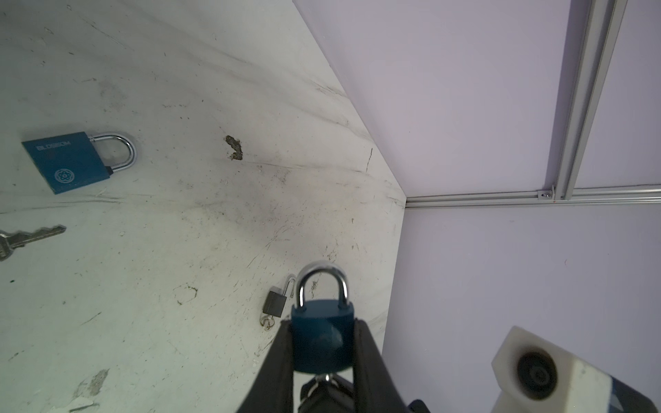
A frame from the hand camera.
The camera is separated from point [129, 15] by 22.1 centimeters.
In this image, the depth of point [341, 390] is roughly 6.2 centimeters.
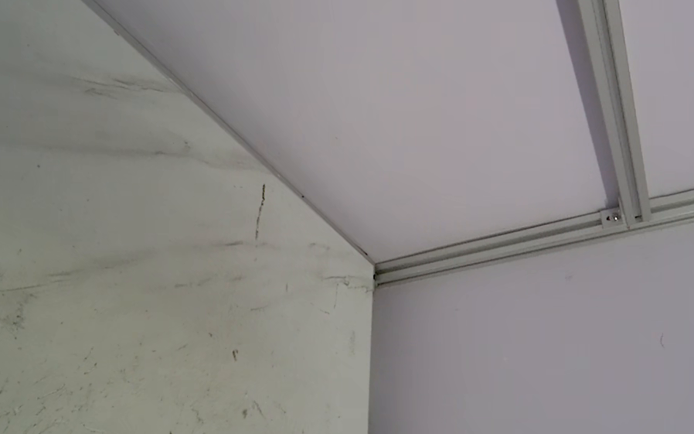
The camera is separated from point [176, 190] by 51.0 centimeters.
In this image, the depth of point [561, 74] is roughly 53.9 centimeters.
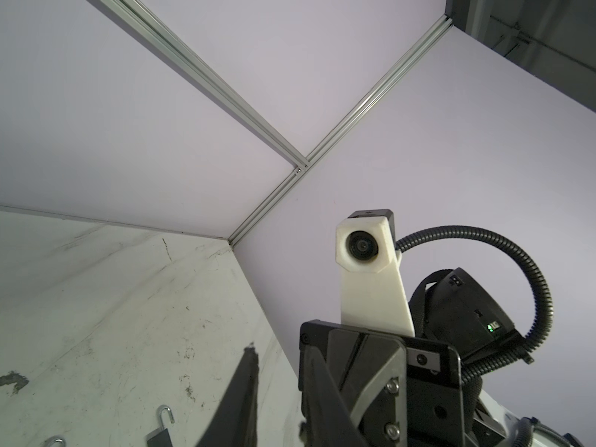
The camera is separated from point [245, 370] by 7.9 centimeters.
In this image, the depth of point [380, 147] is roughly 78.6 centimeters.
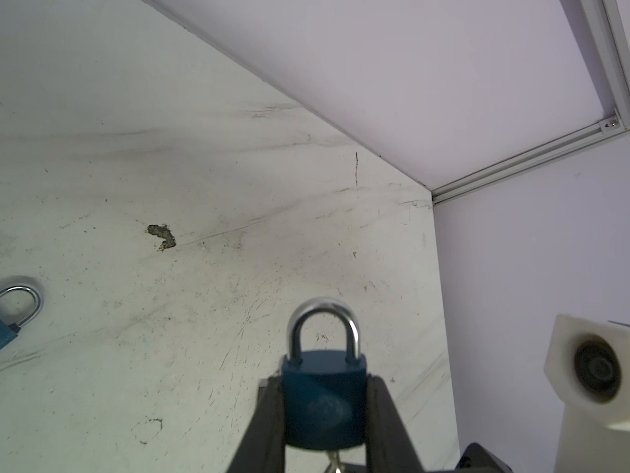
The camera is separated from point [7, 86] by 28.7 centimeters.
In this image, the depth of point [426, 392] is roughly 57.2 centimeters.
